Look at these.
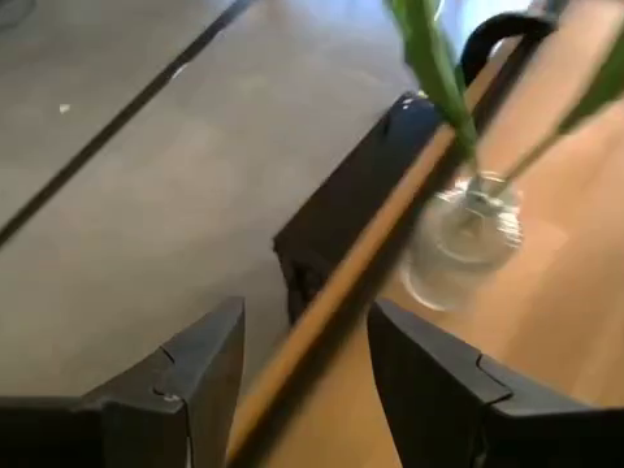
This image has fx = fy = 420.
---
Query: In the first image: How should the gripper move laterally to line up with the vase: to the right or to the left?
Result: Right.
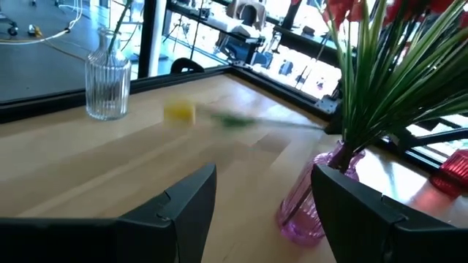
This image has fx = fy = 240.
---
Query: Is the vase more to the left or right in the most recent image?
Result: Left.
